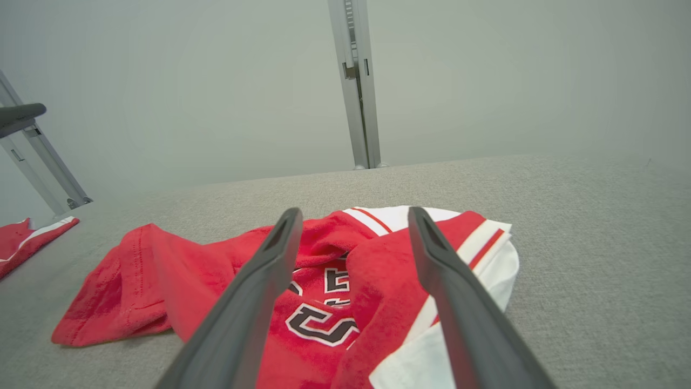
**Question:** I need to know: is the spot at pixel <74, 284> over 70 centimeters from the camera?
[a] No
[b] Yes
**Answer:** [a] No

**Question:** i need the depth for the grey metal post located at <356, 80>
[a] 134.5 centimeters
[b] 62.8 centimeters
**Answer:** [b] 62.8 centimeters

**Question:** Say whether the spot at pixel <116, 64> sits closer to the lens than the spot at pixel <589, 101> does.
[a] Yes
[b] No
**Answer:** [b] No

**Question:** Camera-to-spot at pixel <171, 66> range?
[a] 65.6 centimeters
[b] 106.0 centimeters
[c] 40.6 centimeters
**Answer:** [a] 65.6 centimeters

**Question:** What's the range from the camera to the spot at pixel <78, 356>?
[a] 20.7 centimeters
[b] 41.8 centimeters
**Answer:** [a] 20.7 centimeters

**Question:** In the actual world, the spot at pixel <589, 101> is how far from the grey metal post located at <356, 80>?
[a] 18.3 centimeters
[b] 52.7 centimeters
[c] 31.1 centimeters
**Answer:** [b] 52.7 centimeters

